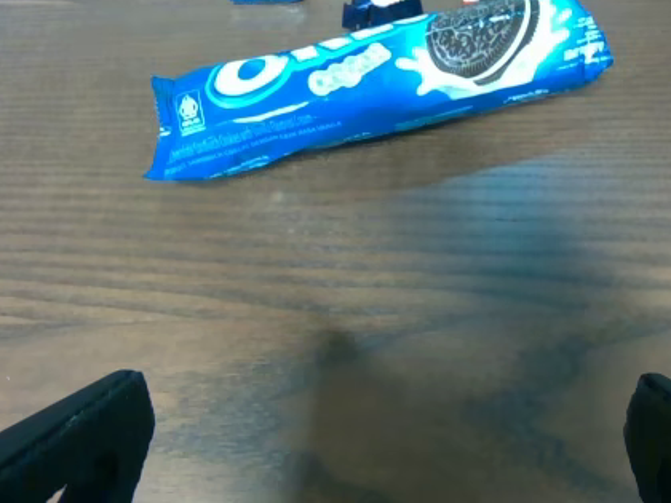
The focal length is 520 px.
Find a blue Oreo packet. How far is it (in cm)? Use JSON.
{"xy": [414, 72], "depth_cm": 19.2}
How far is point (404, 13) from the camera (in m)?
0.24
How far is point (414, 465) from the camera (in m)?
0.16
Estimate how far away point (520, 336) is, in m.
0.18
